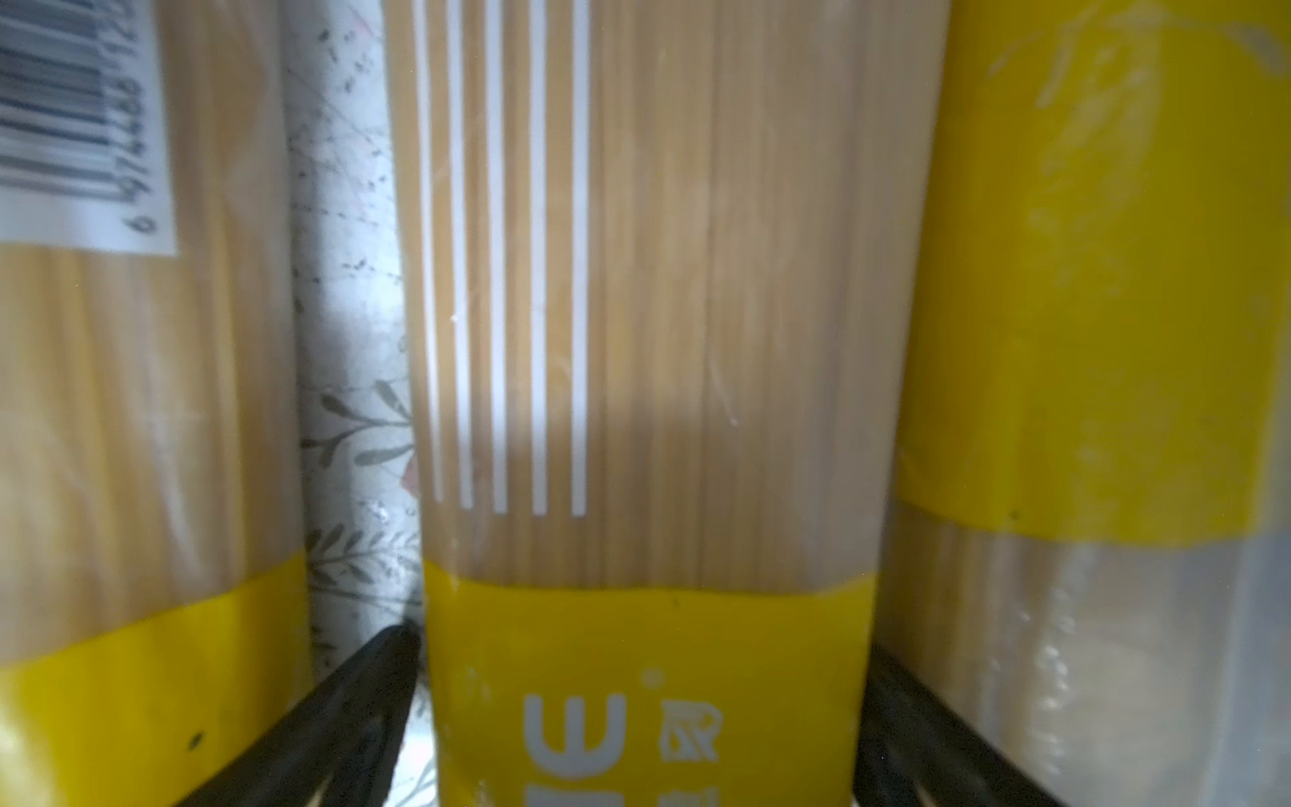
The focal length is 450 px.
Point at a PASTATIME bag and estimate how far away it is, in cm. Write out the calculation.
Pixel: (646, 419)
Edges: (413, 403), (896, 403)
Apparent size = 896 − 413 = 483 px
Physical size ≈ 7.3 cm
Distance = focal length × physical size / apparent size = 450 × 7.3 / 483 = 6.8 cm
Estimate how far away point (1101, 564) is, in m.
0.068
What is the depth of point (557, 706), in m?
0.068
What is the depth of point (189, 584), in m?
0.065
